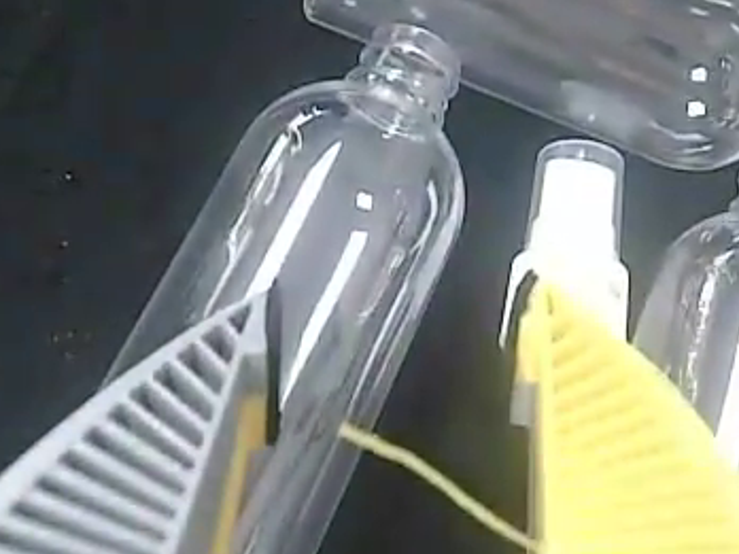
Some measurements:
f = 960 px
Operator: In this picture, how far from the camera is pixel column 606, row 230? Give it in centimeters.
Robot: 17.9cm
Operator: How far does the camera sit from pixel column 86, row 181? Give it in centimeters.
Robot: 18.8cm
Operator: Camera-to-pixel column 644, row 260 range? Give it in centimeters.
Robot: 19.9cm
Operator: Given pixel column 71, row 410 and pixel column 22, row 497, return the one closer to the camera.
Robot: pixel column 22, row 497
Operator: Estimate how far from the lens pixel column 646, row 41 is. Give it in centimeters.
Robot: 17.3cm
